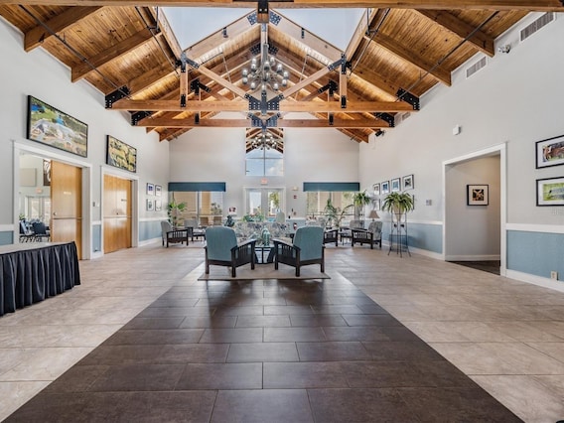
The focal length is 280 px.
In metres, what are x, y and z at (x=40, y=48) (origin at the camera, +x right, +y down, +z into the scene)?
(-4.35, -2.94, 4.80)

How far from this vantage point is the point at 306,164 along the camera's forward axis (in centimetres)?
1203

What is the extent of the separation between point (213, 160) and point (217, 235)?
8.09m

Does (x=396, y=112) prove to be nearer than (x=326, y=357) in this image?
No

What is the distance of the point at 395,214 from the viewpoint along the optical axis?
786 cm

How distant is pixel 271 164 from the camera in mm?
12023

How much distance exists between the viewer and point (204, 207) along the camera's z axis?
39.1ft

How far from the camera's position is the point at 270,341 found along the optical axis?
7.79ft

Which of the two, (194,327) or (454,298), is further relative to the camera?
(454,298)

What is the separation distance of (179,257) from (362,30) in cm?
659

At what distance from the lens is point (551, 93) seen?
4014 mm

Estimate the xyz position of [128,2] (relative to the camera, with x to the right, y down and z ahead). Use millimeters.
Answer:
(-1979, -2687, 3484)

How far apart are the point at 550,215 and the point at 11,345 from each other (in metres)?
6.41

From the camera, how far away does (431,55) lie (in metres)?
5.90

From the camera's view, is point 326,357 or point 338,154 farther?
point 338,154

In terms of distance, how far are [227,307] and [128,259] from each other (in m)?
4.40

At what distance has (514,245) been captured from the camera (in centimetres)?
468

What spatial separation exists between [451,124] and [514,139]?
172 centimetres

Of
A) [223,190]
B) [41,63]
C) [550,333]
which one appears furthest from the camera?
[223,190]

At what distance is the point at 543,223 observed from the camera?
164 inches

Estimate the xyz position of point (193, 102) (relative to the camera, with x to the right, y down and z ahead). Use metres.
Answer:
(-2.41, -2.92, 7.36)

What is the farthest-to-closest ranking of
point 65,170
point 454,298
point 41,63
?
point 65,170
point 41,63
point 454,298

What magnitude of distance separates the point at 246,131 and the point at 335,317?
10312mm
